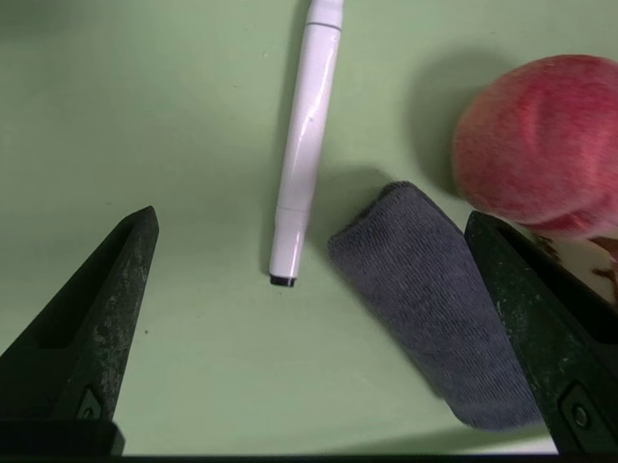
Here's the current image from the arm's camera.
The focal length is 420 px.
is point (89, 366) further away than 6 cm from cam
Yes
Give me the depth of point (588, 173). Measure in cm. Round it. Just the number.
15
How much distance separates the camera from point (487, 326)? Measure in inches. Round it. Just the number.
7
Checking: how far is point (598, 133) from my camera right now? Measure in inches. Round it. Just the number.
6
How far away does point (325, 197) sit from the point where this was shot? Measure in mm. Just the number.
204
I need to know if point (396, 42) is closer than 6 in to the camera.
No
